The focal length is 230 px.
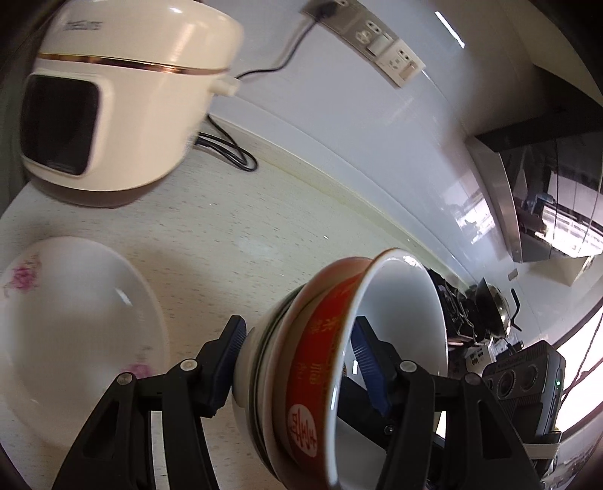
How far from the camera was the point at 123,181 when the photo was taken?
0.156 meters

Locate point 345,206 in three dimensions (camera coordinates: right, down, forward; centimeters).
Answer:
(10.9, -12.1, 53.7)

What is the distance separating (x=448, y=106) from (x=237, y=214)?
478 millimetres

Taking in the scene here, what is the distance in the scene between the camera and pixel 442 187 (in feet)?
1.677

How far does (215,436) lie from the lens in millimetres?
146

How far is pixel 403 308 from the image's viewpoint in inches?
5.93

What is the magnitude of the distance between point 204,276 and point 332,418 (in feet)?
0.698

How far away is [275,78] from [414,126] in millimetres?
292

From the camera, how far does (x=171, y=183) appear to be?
0.270 metres

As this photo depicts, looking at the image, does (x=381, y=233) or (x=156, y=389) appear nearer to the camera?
(x=156, y=389)

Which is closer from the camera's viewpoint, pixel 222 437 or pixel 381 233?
pixel 222 437

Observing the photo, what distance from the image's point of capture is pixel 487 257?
784 mm

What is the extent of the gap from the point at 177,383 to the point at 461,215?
2.557 feet

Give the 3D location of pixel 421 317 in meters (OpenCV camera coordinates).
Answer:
(0.089, 0.043, 0.149)

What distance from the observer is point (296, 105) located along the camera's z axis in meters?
0.361

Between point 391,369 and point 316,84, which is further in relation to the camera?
point 316,84

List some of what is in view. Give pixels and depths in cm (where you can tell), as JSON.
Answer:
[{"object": "cream rice cooker", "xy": [124, 94]}, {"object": "pan", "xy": [494, 305], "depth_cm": 58.5}]

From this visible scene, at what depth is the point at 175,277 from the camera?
0.214 metres
